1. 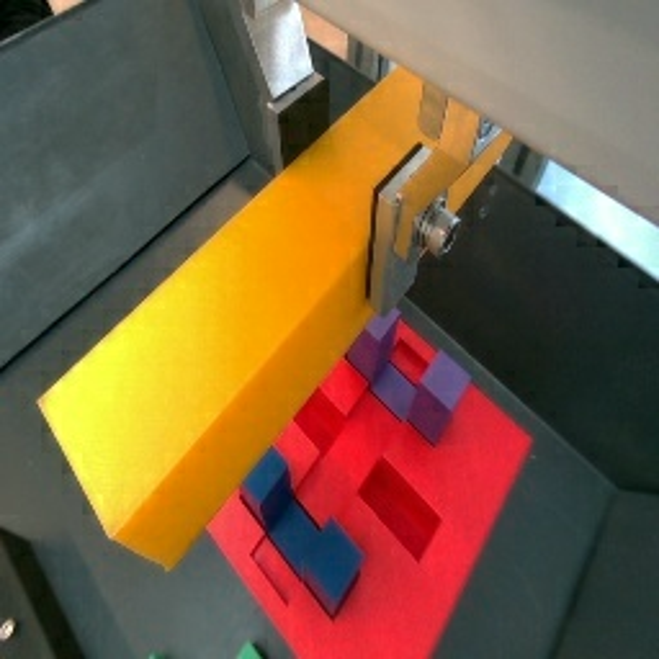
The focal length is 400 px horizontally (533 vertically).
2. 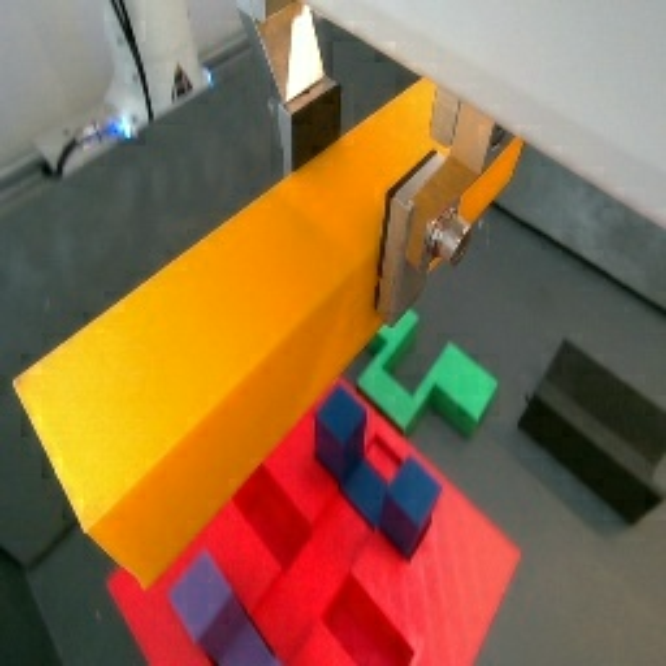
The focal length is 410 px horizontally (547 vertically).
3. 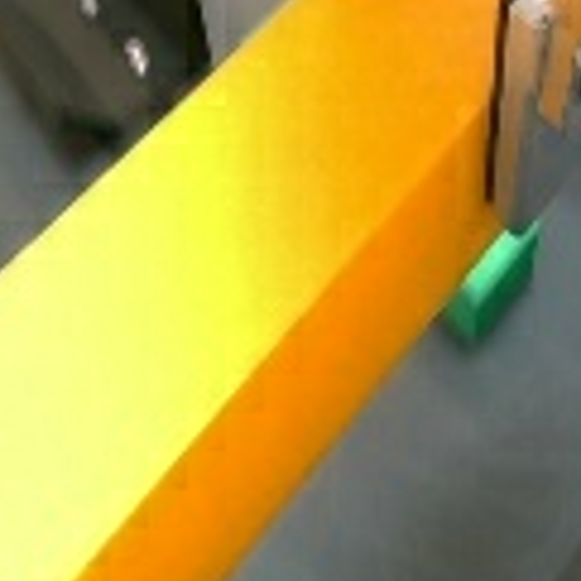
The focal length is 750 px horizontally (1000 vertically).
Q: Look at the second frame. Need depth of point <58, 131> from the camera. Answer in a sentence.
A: The depth of point <58, 131> is 71.2 cm.
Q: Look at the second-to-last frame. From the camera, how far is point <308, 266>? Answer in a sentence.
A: The distance between the lens and point <308, 266> is 13.0 cm.
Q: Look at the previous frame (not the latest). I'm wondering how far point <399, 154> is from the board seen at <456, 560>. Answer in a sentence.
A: distance from the board seen at <456, 560> to point <399, 154> is roughly 25.3 cm
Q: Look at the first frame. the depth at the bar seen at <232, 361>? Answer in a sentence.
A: In camera coordinates, the bar seen at <232, 361> has a depth of 10.2 cm.
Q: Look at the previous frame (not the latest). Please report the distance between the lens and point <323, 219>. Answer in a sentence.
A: From the lens, point <323, 219> is about 14.1 cm away.
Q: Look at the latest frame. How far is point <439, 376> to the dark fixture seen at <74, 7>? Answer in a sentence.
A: The Euclidean distance from point <439, 376> to the dark fixture seen at <74, 7> measures 27.5 cm.
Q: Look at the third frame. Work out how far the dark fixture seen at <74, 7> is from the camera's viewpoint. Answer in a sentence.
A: From the lens, the dark fixture seen at <74, 7> is about 45.7 cm away.
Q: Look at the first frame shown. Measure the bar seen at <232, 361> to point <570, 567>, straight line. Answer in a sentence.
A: The vector from the bar seen at <232, 361> to point <570, 567> has a length of 39.3 cm.
